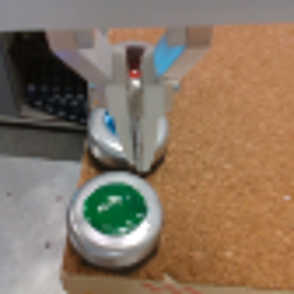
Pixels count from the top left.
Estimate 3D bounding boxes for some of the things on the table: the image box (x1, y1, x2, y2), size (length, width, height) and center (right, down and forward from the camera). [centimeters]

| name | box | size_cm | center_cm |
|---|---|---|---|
| silver round tin | [66, 172, 161, 270] | [6.4, 6.4, 3.4] | [-2.3, 5.5, 26.7] |

